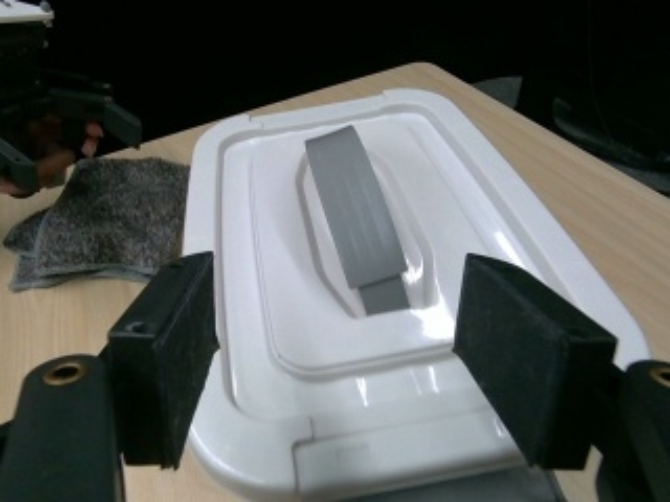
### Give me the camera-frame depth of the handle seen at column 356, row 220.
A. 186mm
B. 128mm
A

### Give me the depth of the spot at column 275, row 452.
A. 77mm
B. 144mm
B

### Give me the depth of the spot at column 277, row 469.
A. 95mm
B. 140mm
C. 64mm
B

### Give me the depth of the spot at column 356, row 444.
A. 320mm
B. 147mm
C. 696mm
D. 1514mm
B

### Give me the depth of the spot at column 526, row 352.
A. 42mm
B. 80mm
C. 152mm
B

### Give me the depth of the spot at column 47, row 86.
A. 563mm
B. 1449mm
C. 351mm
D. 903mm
C

